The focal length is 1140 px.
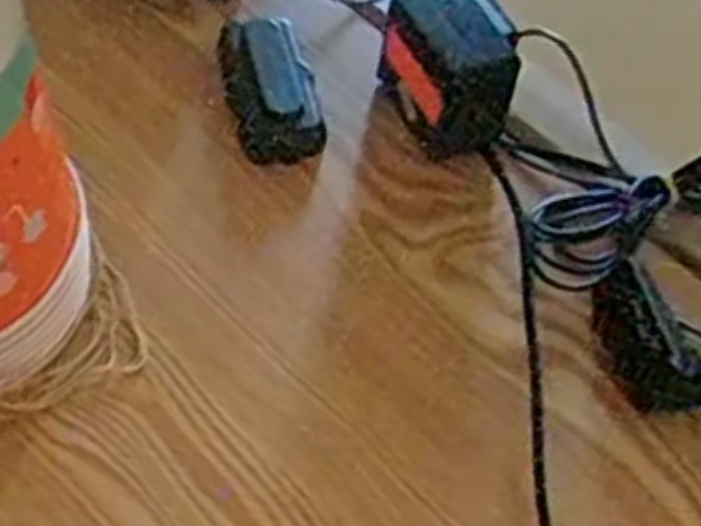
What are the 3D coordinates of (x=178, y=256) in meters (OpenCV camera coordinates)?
(-0.095, -0.003, 0.628)

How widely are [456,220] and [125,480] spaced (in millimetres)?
240

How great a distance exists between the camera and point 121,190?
642mm

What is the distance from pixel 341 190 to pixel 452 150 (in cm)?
7.0

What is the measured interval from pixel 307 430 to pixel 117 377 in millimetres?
100

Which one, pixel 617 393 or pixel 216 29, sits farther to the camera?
pixel 216 29

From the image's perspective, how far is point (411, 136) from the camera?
68.8 centimetres

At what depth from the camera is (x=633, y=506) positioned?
1.910ft

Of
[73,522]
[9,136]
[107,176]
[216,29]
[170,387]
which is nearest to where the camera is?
[9,136]

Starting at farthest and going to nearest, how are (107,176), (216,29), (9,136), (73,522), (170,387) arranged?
(216,29) > (107,176) > (170,387) > (73,522) > (9,136)

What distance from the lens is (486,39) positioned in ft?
2.195

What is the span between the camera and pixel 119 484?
54.4 cm

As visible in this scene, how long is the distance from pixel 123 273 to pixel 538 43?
281mm

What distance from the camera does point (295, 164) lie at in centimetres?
67.3

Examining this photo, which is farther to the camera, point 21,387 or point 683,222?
point 683,222

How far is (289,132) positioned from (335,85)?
0.164 ft

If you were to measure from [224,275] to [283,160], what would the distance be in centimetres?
8.8

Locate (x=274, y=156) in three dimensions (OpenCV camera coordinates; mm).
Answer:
(-45, -63, 676)

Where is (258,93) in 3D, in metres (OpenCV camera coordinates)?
(-0.056, -0.104, 0.694)

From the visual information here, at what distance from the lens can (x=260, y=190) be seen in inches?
26.16

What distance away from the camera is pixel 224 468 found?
56.2cm

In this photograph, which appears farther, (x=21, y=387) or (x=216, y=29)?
(x=216, y=29)

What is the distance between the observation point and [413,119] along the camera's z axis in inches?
27.04
